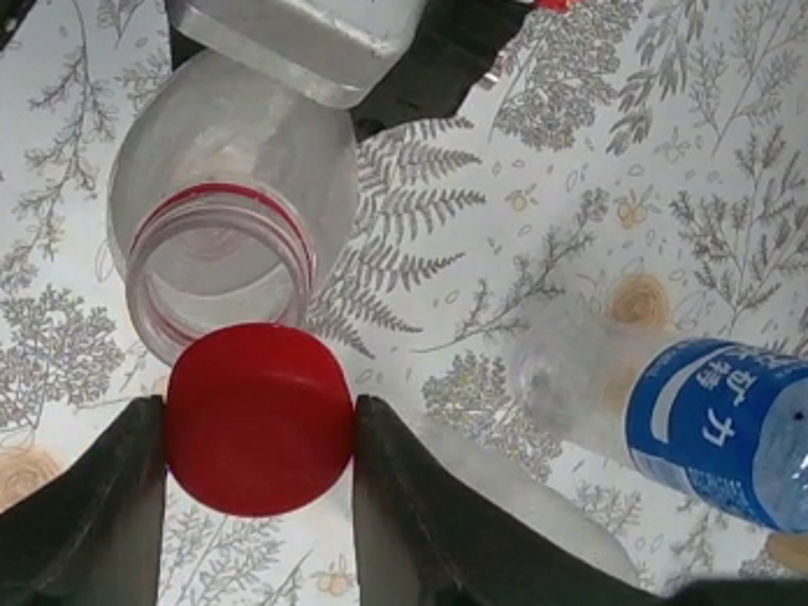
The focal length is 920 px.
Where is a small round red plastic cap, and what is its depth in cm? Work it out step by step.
Position in the image: (256, 393)
Edges: (258, 323), (258, 516)
Apparent size = 516 - 323 = 193 px
Physical size ≈ 3.2 cm
Depth = focal length * physical size / apparent size = 920 * 3.2 / 193 = 15.3 cm
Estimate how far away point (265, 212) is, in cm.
16.7
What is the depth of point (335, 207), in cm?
19.7
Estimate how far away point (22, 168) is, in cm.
39.2
